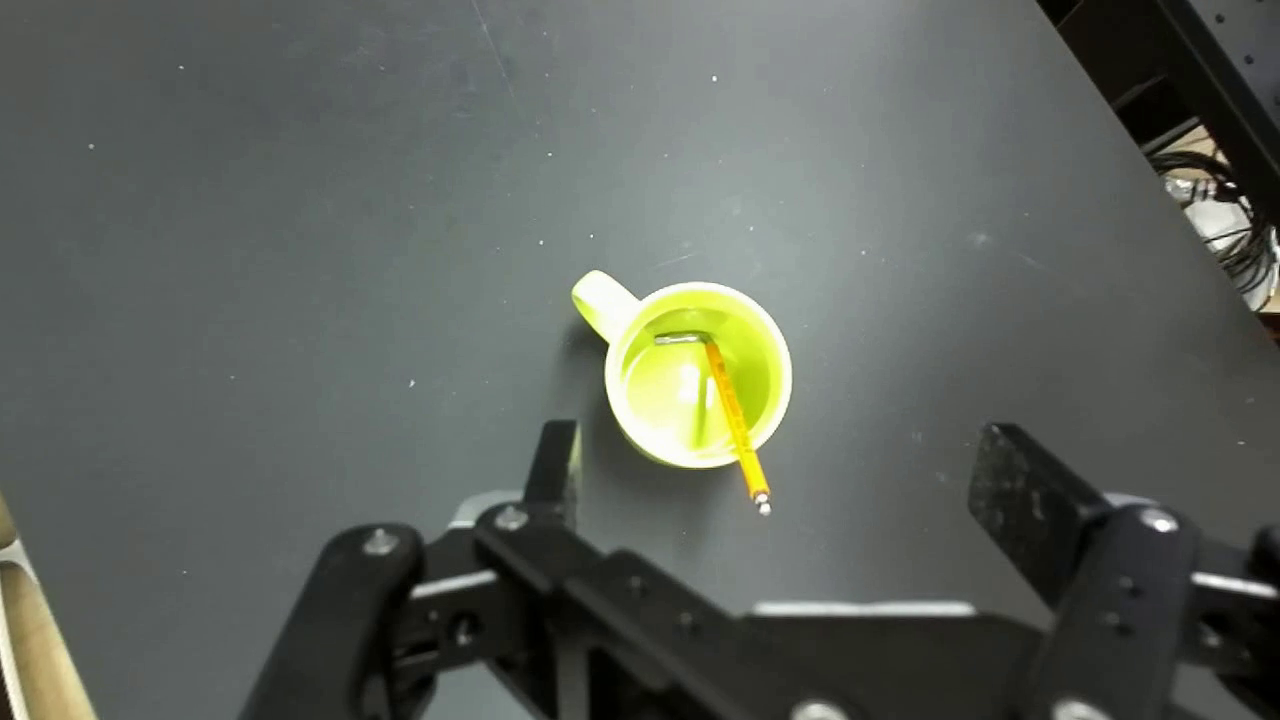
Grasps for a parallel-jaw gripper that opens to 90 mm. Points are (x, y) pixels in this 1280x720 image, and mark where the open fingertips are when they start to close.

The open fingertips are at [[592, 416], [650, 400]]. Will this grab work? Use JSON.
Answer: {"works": true}

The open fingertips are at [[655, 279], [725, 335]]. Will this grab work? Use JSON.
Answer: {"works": false, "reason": "finger_hits_object"}

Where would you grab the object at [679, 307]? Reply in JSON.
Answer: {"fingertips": [[686, 351], [694, 264]]}

